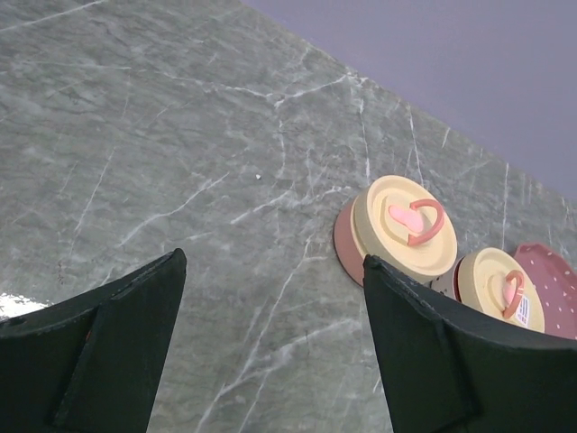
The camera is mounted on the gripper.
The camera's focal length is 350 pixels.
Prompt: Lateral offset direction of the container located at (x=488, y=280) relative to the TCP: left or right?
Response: right

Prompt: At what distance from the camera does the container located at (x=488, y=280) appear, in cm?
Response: 39.1 cm

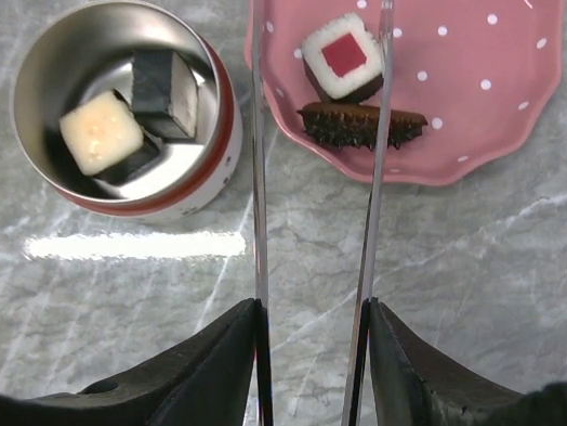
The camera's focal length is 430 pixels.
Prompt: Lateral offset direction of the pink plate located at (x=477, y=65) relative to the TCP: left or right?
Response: right

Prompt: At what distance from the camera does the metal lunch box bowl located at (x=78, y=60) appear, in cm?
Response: 24.5 cm

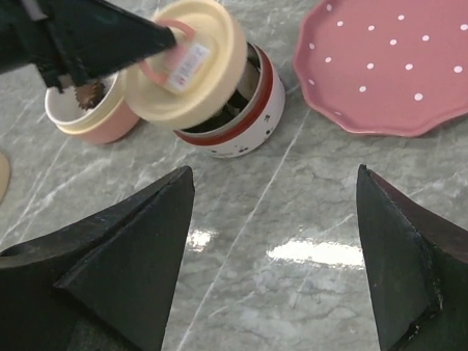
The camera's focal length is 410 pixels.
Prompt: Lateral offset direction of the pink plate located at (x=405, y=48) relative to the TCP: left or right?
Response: right

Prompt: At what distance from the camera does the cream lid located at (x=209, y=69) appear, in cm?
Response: 32.4 cm

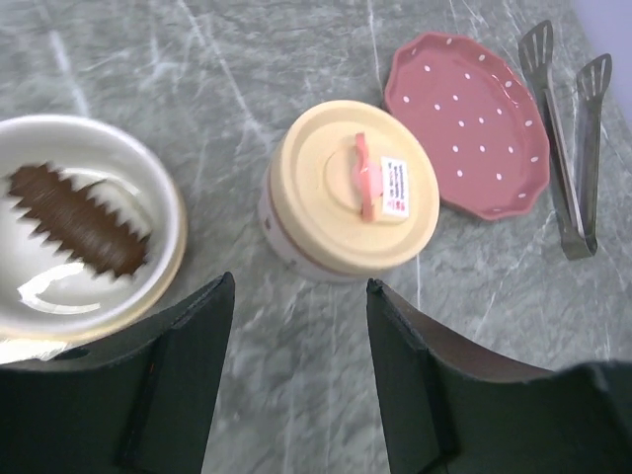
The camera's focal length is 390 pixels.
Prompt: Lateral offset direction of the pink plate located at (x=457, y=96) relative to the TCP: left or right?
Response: right

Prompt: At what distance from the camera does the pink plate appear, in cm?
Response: 38.5 cm

